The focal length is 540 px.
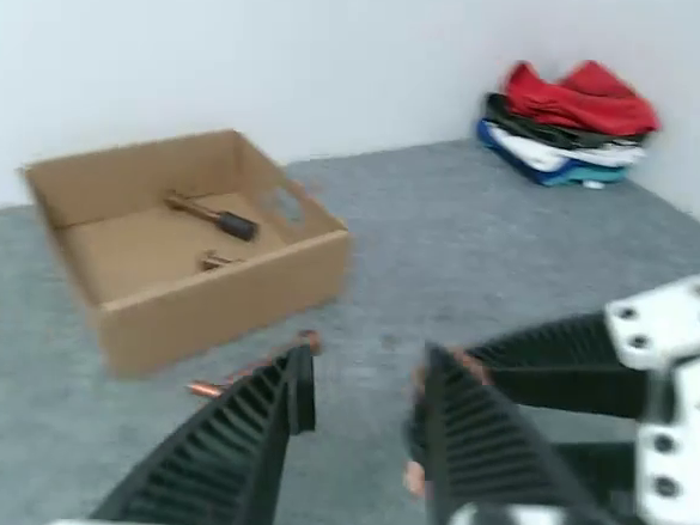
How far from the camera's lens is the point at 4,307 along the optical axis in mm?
390

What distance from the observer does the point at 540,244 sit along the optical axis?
56.6 cm

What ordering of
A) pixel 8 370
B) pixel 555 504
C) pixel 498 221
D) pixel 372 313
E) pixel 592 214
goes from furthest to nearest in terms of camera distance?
pixel 592 214, pixel 498 221, pixel 372 313, pixel 8 370, pixel 555 504

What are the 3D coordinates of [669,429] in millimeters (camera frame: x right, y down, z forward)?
(72, 38, 123)

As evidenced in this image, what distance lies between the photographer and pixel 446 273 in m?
0.501

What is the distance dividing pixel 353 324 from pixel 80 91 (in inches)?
11.90

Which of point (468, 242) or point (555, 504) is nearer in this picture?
point (555, 504)

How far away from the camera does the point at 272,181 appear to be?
49.0cm

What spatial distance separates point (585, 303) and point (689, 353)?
38.6 centimetres

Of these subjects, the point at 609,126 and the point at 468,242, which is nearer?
the point at 468,242

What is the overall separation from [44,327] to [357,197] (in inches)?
12.65

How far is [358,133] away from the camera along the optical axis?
25.53 inches

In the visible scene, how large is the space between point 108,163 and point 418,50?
1.193 feet

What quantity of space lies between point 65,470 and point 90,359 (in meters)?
0.082

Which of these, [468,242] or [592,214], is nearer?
[468,242]

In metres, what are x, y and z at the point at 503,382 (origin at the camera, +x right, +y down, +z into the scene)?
(0.048, 0.037, 0.168)

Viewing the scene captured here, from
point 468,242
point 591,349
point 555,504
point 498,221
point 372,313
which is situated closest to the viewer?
point 555,504

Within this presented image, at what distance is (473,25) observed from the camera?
64.3cm

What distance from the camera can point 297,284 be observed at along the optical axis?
0.407 m

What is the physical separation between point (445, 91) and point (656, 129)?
261 mm

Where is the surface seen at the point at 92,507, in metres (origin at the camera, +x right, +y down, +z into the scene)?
(-0.140, 0.134, 0.293)

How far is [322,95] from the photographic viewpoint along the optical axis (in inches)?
23.20

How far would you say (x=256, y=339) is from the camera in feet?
1.326
